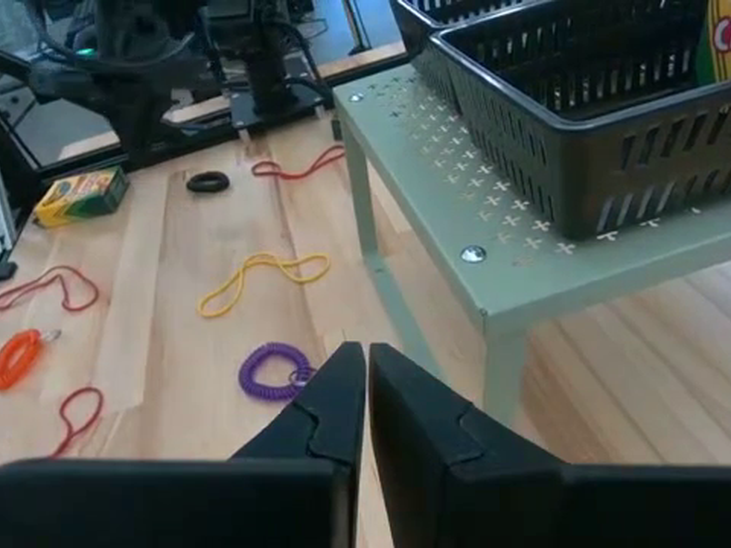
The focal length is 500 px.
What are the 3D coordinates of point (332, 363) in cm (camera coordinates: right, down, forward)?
(-0.6, 1.7, 9.1)

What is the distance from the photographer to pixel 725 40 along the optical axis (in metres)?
0.206

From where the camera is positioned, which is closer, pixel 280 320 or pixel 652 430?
pixel 652 430

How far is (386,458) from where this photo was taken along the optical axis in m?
0.086

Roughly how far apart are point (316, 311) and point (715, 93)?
299mm

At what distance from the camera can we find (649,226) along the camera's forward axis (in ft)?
0.584

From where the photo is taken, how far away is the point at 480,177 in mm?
221

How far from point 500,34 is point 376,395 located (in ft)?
0.619

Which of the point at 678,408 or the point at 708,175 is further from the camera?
the point at 678,408

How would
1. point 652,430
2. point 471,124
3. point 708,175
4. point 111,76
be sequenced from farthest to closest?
point 111,76, point 652,430, point 471,124, point 708,175

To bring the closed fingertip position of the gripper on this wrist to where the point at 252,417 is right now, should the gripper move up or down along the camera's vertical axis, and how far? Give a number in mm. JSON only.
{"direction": "down", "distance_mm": 79}

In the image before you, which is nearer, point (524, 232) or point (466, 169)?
point (524, 232)

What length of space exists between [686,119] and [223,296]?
14.28 inches

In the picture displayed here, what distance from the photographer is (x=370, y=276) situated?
16.26 inches

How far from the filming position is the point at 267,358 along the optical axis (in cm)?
36.5

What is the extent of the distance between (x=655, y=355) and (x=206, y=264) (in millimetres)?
370

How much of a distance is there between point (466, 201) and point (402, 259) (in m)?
0.213

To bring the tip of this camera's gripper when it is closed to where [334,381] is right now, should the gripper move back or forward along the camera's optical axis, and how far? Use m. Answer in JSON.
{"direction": "back", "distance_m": 0.028}

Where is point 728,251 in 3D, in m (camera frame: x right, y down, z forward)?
(0.122, -0.007, 0.175)

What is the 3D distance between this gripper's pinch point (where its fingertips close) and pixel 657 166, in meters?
0.110

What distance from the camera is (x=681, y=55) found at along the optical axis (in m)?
0.241

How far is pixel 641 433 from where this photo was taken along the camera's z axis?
0.926 ft

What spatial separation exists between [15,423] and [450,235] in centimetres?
37.0

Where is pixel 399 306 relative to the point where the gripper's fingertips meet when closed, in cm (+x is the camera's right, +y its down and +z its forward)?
(2.4, 0.6, 27.3)

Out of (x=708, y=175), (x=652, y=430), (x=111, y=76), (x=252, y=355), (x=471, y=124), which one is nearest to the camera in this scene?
(x=708, y=175)

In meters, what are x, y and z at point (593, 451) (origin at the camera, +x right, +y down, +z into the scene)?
(0.124, 0.097, 0.278)

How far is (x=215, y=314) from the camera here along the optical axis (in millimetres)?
412
